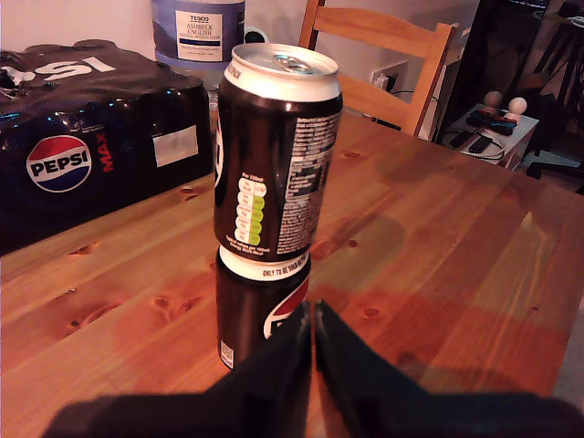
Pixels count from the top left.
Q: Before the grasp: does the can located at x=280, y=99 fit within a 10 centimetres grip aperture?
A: Yep
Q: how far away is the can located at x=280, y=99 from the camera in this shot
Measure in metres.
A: Around 0.187 metres
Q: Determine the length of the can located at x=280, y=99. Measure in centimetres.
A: Around 12.0 centimetres
